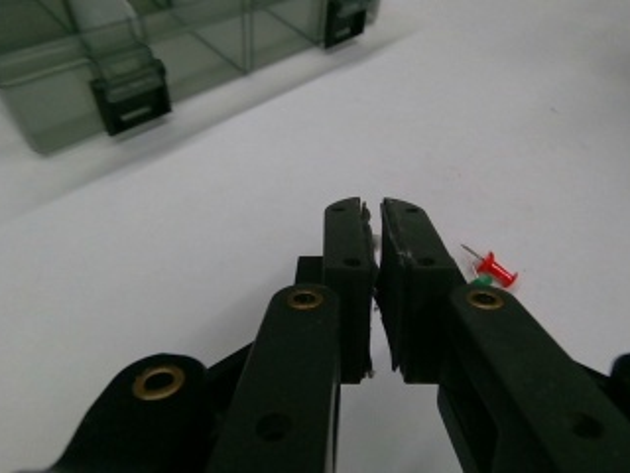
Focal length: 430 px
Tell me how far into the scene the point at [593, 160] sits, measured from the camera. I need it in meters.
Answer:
The depth is 0.199 meters.
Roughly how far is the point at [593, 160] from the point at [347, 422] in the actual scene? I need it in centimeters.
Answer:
approx 17.4 centimeters
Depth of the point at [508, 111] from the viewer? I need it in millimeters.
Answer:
215 millimeters or so.
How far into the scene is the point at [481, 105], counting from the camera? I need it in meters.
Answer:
0.215 meters from the camera.
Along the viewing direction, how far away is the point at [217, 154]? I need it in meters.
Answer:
Depth: 0.176 meters.
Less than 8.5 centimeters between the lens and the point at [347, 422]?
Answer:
No.
